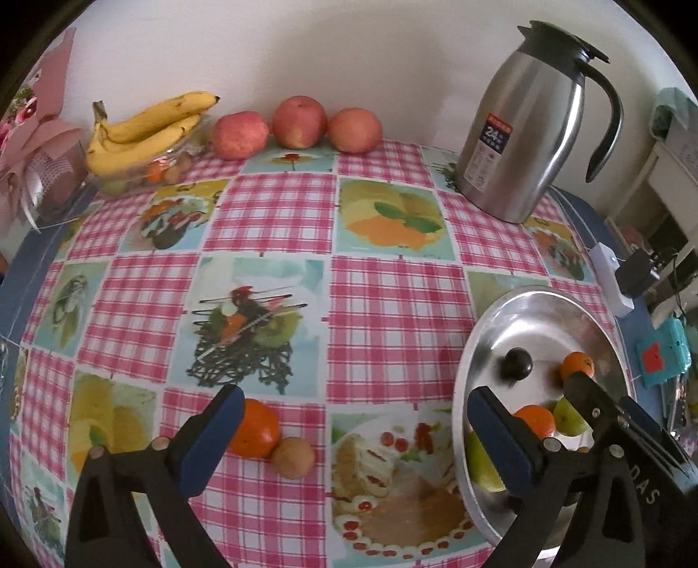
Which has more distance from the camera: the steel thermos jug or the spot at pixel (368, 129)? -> spot at pixel (368, 129)
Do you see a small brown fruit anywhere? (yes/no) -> yes
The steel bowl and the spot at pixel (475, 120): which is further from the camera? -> spot at pixel (475, 120)
